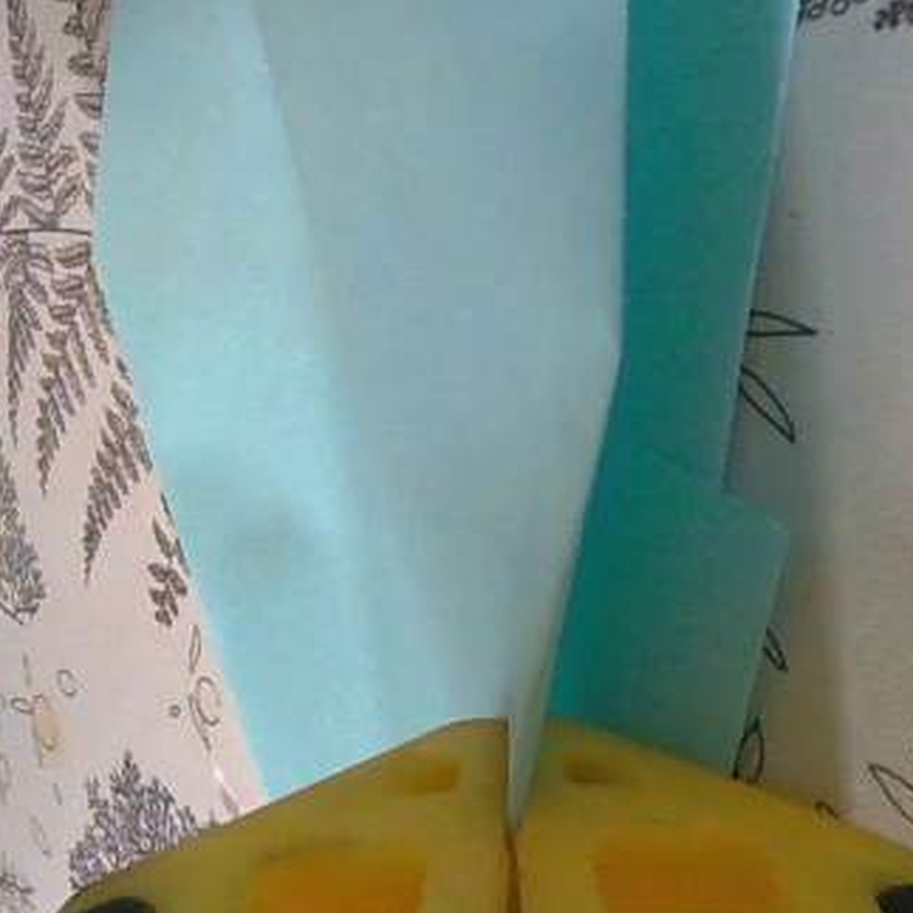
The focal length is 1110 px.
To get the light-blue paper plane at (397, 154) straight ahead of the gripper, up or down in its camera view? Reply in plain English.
Move up in the image.

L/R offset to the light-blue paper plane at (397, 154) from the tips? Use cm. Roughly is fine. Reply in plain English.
It's 1cm to the left.

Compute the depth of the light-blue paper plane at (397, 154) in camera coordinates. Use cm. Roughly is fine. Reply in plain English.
Maybe 11cm.

